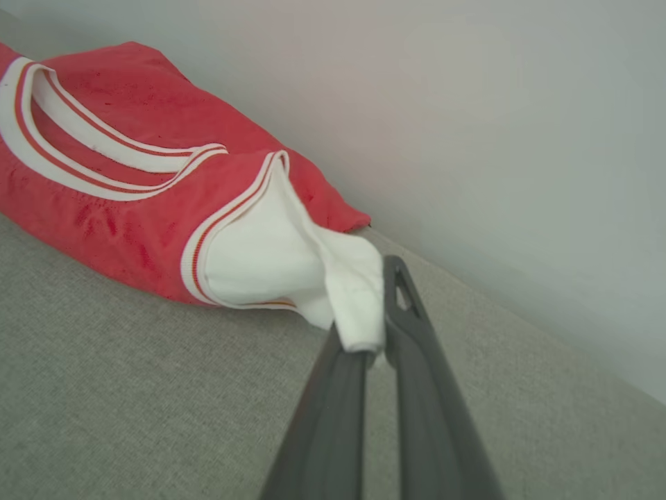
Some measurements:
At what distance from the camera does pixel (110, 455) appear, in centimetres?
17.0
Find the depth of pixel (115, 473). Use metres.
0.166
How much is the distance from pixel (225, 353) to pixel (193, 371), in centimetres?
1.9
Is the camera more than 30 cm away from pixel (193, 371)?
No.
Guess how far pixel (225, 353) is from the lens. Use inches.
8.2
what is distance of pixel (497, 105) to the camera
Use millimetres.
280
